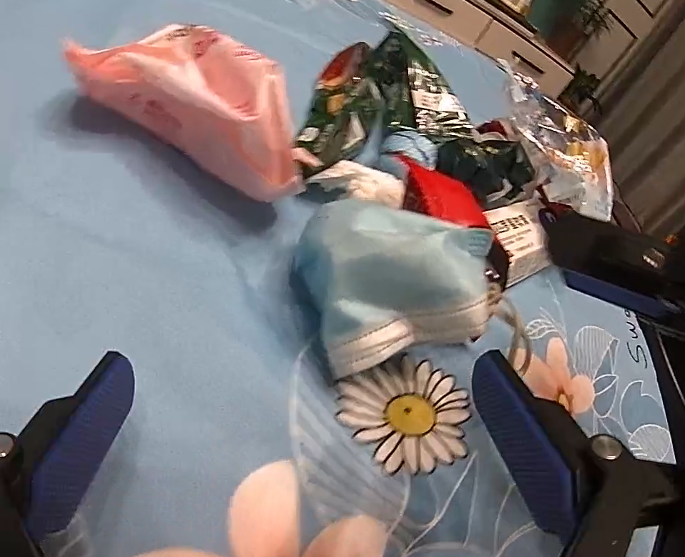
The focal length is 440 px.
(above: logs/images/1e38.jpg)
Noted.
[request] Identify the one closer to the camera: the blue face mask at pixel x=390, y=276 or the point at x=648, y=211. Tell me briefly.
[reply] The blue face mask at pixel x=390, y=276, I think.
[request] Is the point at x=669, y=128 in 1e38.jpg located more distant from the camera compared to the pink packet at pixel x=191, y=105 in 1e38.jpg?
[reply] Yes
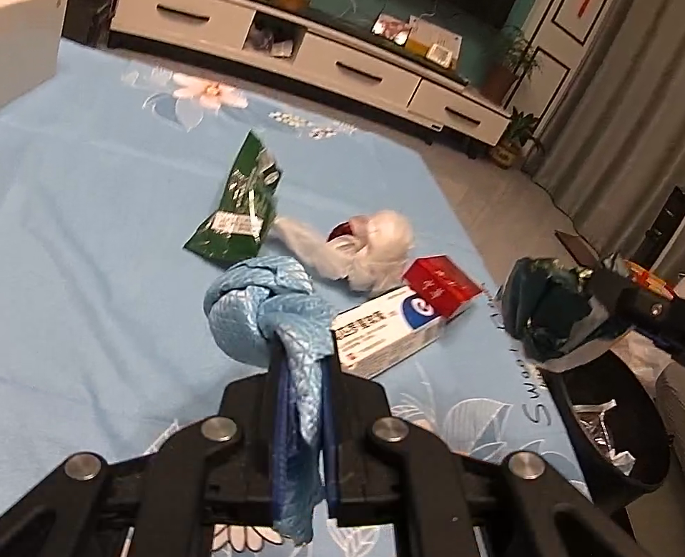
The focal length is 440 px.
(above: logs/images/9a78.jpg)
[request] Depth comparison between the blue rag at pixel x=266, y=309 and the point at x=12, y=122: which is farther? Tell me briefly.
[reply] Looks like the point at x=12, y=122.
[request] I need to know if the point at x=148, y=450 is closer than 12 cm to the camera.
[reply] No
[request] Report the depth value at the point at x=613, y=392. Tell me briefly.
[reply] Looks like 50 cm.
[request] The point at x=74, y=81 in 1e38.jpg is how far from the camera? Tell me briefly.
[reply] 19 cm from the camera.
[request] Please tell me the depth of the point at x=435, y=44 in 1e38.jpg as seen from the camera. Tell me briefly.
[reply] Looks like 52 cm.
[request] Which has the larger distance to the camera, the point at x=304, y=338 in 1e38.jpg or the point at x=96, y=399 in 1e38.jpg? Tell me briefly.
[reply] The point at x=304, y=338 in 1e38.jpg is deeper.
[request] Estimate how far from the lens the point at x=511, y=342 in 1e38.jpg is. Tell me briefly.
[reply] Estimated at 25 cm.
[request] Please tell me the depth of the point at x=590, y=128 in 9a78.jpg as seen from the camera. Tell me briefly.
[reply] The depth is 232 cm.
